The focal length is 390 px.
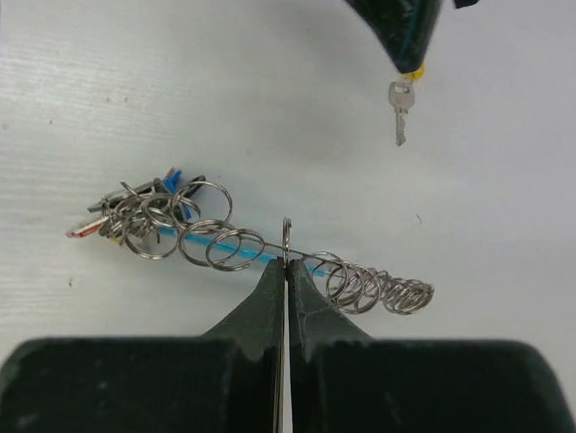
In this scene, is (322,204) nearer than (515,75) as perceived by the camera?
Yes

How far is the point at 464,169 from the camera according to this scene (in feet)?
1.16

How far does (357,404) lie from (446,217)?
1.125 feet

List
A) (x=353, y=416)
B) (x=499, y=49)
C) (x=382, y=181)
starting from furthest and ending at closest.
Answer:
(x=499, y=49), (x=382, y=181), (x=353, y=416)

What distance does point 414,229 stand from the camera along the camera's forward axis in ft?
1.09

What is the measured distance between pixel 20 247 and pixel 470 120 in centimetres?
36.4

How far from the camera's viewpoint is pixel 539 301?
1.286 ft

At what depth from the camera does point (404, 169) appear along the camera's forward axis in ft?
1.07

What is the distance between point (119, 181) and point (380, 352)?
0.24m

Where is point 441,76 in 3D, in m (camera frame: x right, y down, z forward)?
(0.136, -0.124, 0.342)

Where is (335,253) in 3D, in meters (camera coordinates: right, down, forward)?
(0.037, 0.029, 0.302)

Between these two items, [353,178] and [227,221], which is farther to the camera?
[353,178]

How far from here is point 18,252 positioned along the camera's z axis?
0.22 meters

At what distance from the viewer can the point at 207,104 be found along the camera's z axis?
0.27 meters

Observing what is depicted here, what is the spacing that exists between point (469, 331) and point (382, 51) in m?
0.26

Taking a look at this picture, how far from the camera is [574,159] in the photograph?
411mm

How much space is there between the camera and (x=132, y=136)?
24.7cm

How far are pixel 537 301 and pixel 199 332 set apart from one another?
1.118ft

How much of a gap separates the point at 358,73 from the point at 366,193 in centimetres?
9.5

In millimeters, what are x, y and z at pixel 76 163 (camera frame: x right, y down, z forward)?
(-128, -32, 235)

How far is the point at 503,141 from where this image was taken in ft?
1.22

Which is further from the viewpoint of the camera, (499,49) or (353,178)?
(499,49)

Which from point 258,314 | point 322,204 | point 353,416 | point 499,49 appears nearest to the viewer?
point 353,416
